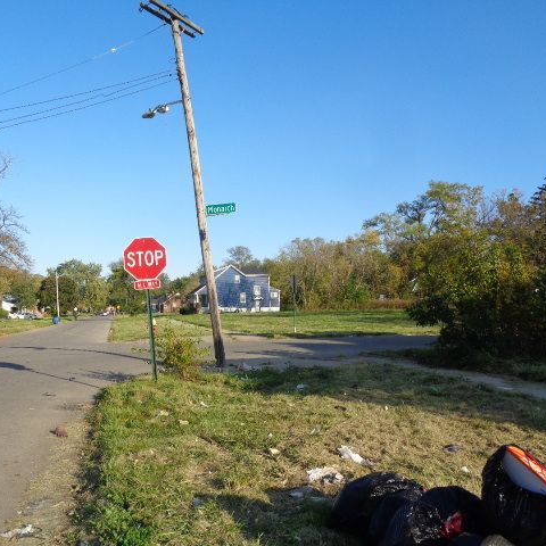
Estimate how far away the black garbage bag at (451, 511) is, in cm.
333.6
